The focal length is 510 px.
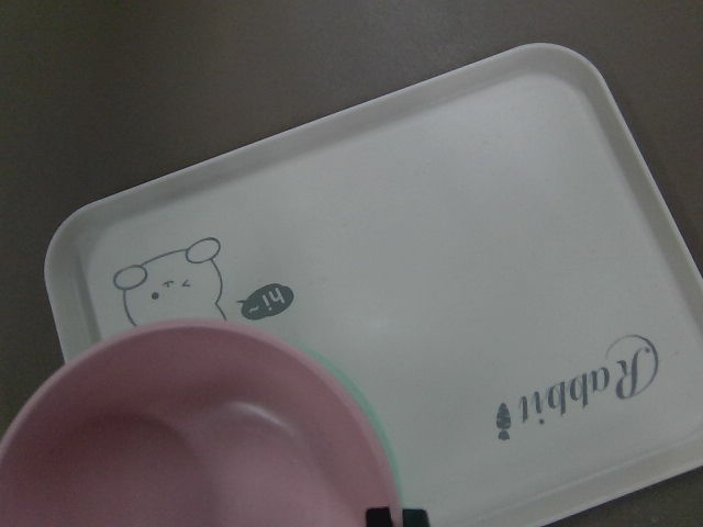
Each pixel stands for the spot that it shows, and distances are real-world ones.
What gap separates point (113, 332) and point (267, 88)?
0.515ft

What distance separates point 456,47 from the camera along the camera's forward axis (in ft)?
0.93

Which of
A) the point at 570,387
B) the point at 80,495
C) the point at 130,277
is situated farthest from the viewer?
the point at 130,277

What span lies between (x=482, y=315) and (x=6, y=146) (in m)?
0.28

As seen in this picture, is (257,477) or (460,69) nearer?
(257,477)

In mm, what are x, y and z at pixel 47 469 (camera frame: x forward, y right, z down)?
(184, -111, 76)

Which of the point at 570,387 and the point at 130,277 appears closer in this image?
the point at 570,387

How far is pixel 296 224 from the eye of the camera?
27.1 cm

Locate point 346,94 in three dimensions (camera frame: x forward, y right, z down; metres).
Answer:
(0.283, -0.004, -0.093)

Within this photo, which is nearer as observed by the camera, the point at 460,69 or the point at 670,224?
the point at 670,224

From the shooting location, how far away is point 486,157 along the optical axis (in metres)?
0.27

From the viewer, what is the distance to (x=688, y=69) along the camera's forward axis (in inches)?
10.75

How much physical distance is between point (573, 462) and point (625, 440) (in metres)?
0.03

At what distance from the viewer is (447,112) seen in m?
0.28

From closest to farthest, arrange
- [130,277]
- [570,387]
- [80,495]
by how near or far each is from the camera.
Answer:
[80,495], [570,387], [130,277]

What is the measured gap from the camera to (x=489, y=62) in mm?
275

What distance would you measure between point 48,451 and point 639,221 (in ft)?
0.93

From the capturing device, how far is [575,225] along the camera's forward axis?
0.859ft

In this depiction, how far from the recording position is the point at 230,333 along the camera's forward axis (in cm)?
18.9

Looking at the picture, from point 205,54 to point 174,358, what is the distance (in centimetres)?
18.6

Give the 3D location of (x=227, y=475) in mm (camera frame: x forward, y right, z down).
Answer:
(209, -51, 88)

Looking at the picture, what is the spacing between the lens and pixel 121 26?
0.30m

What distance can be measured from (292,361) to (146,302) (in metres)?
0.12
